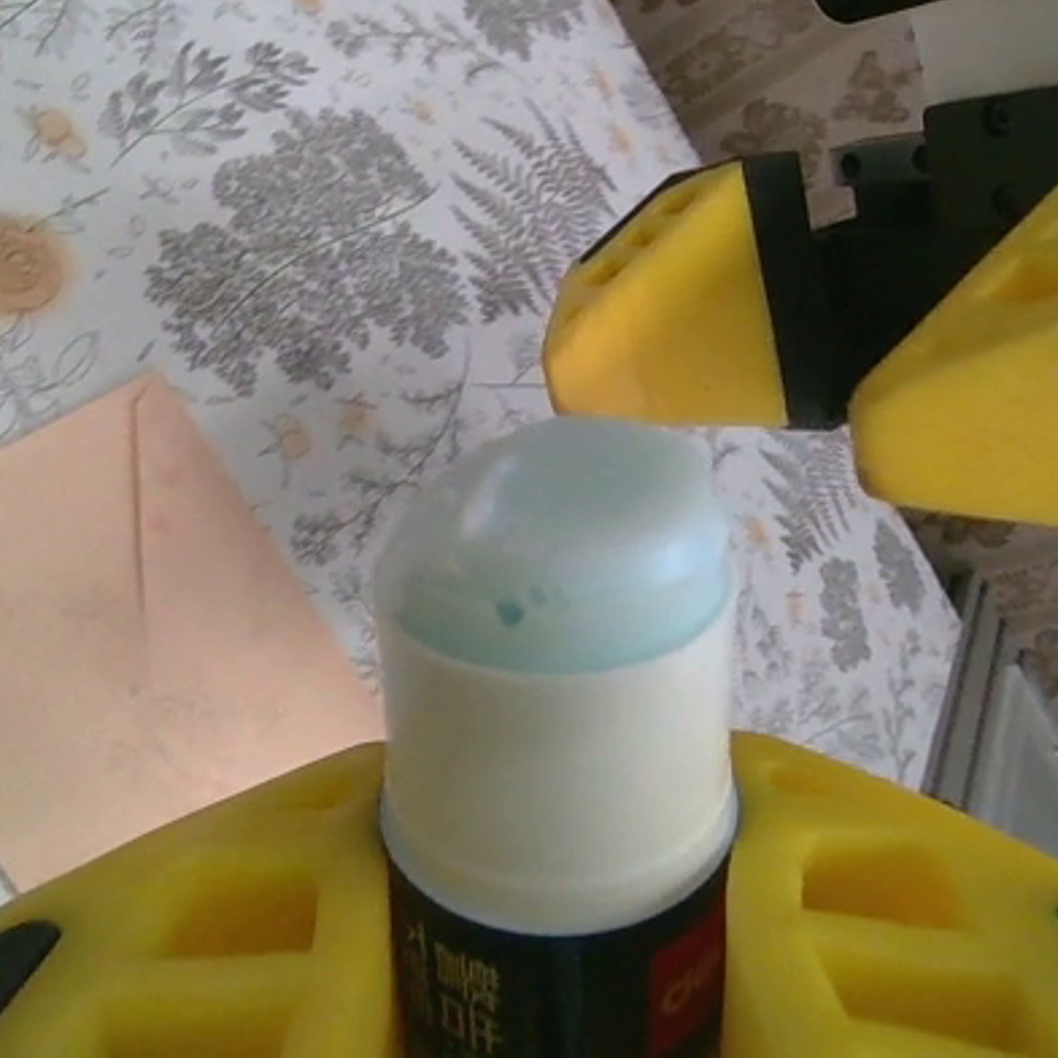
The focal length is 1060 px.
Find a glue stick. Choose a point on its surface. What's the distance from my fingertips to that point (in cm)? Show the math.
Where the fingertips would meet: pixel (555, 796), depth ≈ 9.4 cm
Glue stick: pixel (554, 592), depth ≈ 5.8 cm
Forward = object depth − fingertip depth = 5.8 − 9.4 = -3.6 cm
Right of the fingertips ≈ -0.1 cm
Down from the fingertips ≈ -2.4 cm
Total distance = √(forward² + right² + down²) = √((-3.6)² + (-0.1)² + (-2.4)²) = 4.3 cm
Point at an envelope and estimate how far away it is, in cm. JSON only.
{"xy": [74, 619], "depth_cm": 26.8}
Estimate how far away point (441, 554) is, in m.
0.060
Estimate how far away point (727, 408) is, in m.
0.221
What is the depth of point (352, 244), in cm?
39.6
